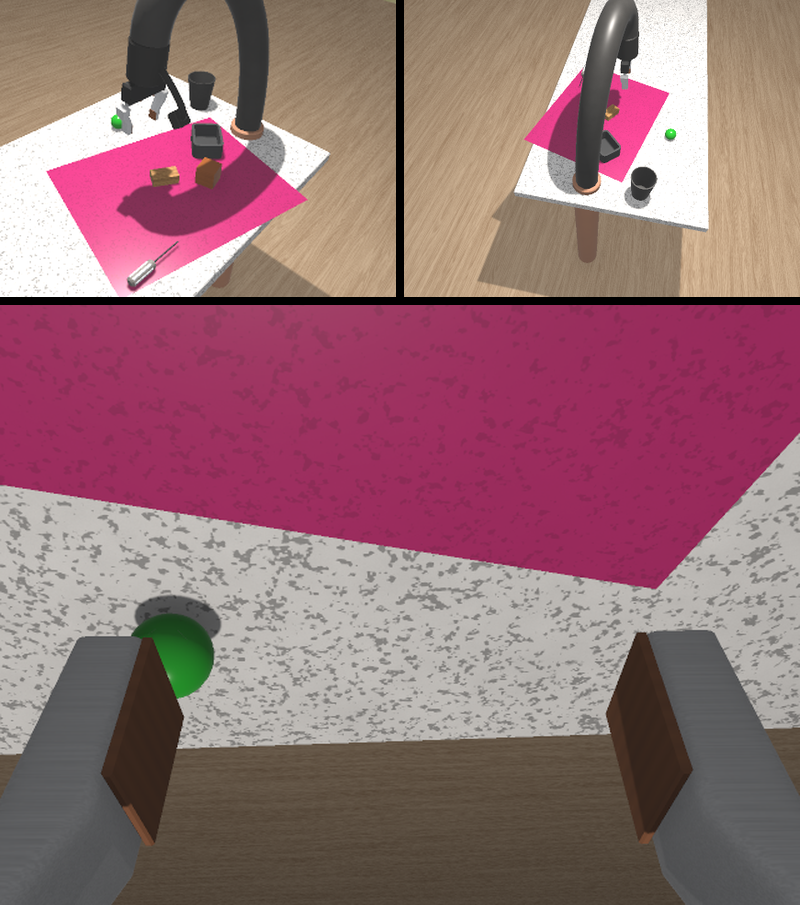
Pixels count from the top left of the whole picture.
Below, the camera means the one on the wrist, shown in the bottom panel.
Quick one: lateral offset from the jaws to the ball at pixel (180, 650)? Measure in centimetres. left: 8.9 cm
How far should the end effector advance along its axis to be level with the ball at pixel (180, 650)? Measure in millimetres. 132 mm
